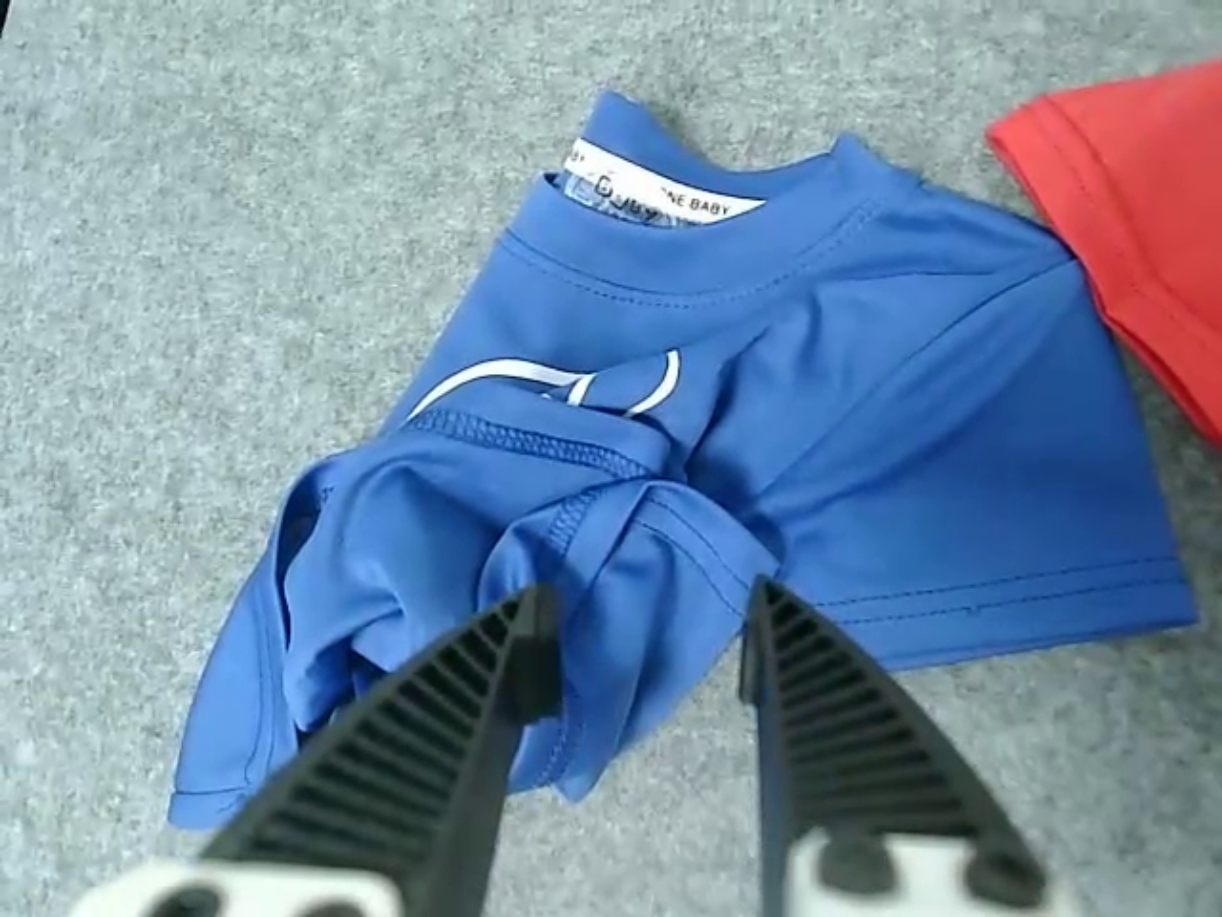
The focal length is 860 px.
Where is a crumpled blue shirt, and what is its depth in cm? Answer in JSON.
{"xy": [900, 419], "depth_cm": 23.8}
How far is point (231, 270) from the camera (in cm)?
32.4
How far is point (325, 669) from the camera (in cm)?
21.3
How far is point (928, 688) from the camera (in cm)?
23.7
